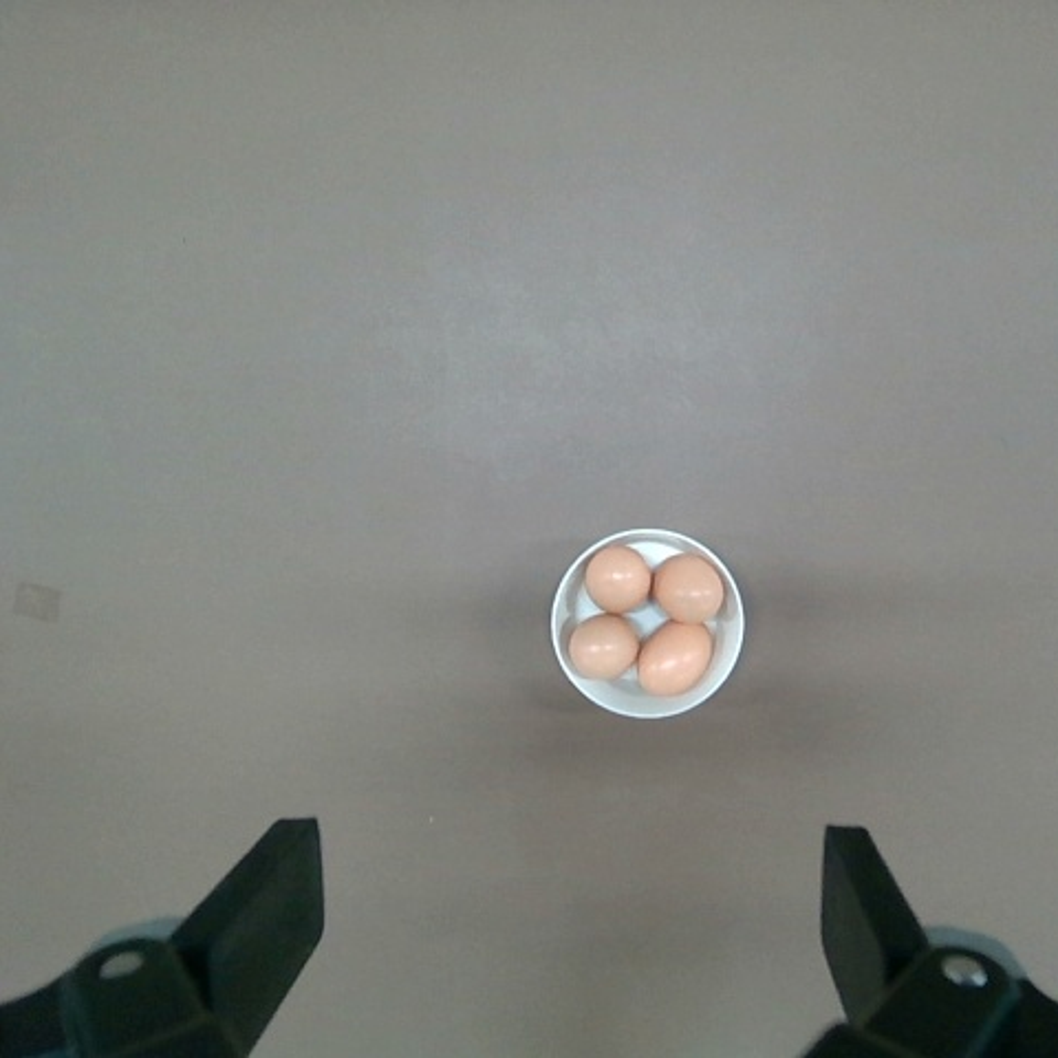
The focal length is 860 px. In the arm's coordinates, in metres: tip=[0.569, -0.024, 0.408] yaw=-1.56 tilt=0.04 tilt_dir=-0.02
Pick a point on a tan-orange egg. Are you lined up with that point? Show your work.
Tan-orange egg: pixel (618, 574)
Spot straight below the gripper: (612, 588)
Error right in the picture ≈ 0.004 m
Error up in the picture ≈ 0.009 m
Picture right, in the arm's axes = (cos(yaw), sin(yaw)) = (cos(-1.56), sin(-1.56)) = (0.011, -1.000)
Picture up, in the arm's axes = (-sin(yaw), cos(yaw)) = (1.000, 0.011)
Move = error right × picture right + error up × picture up = 0.004 × (0.011, -1.000) + 0.009 × (1.000, 0.011) = (0.009, -0.004) m
New position = tip + move = (0.569, -0.024) + (0.009, -0.004) = (0.578, -0.028) m
Length of the move = √(0.009² + (-0.004)²) = 0.010 m
Lined up (within 0.02 m)? 0.010 < 0.02, so yes
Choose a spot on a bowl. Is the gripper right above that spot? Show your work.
Bowl: pixel (618, 695)
Spot straight below the gripper: (612, 588)
Error right in the picture ≈ 0.003 m
Error up in the picture ≈ -0.071 m
Picture right, in the arm's axes = (cos(yaw), sin(yaw)) = (cos(-1.56), sin(-1.56)) = (0.011, -1.000)
Picture up, in the arm's axes = (-sin(yaw), cos(yaw)) = (1.000, 0.011)
Move = error right × picture right + error up × picture up = 0.003 × (0.011, -1.000) + (-0.071) × (1.000, 0.011) = (-0.071, -0.004) m
New position = tip + move = (0.569, -0.024) + (-0.071, -0.004) = (0.498, -0.028) m
Length of the move = √((-0.071)² + (-0.004)²) = 0.071 m
Lined up (within 0.02 m)? 0.071 ≥ 0.02, so no
